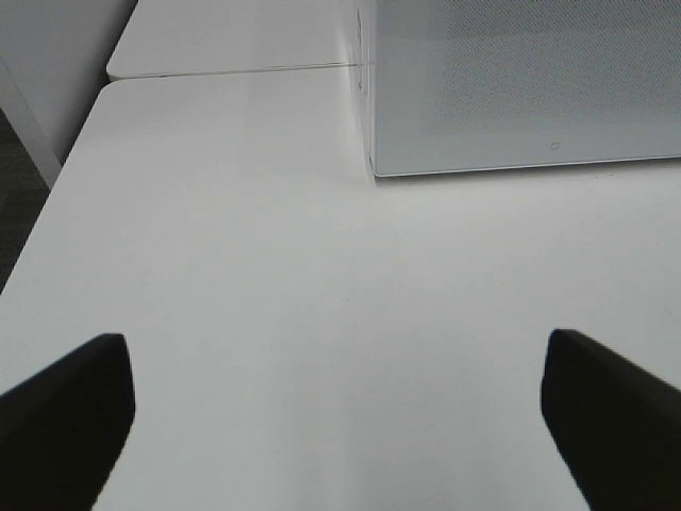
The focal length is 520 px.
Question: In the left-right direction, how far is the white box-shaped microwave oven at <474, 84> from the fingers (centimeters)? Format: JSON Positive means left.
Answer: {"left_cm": -11.5}

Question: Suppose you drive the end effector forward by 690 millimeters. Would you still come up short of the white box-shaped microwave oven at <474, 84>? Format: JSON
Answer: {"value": false}

